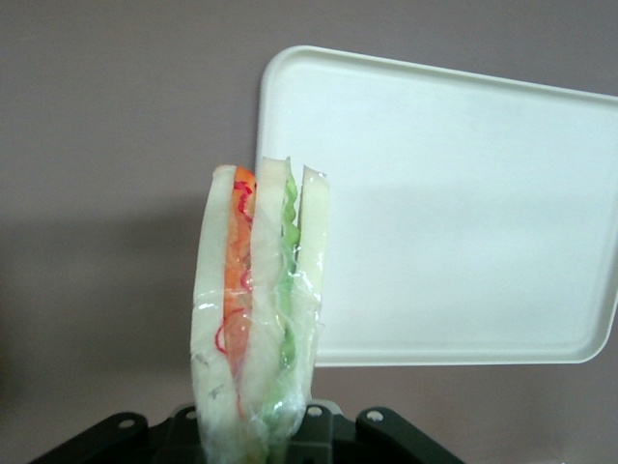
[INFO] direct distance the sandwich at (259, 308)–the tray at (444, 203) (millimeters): 272
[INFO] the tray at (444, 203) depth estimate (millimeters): 341
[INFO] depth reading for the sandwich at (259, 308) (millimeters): 112
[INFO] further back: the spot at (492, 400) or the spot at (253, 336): spot at (492, 400)
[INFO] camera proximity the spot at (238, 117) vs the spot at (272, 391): spot at (272, 391)
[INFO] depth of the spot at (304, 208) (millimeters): 131
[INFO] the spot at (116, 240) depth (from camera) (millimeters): 295
